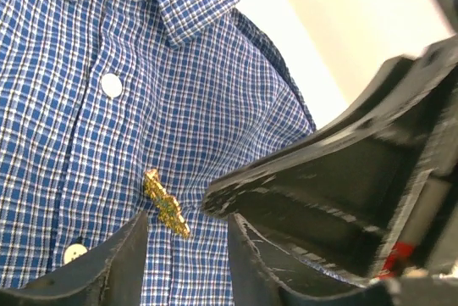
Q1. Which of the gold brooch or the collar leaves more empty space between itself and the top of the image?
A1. The gold brooch.

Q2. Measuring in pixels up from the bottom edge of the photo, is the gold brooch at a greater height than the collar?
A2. No.

